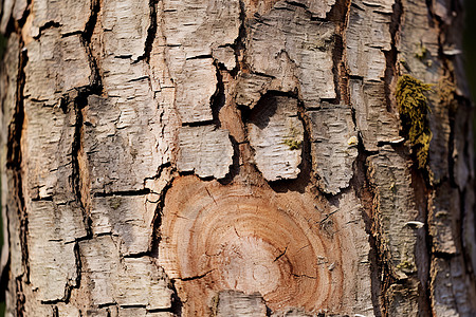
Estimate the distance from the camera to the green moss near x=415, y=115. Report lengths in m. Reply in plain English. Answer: It's about 0.633 m away.
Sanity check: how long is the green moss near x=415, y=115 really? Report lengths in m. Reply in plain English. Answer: 0.073 m.
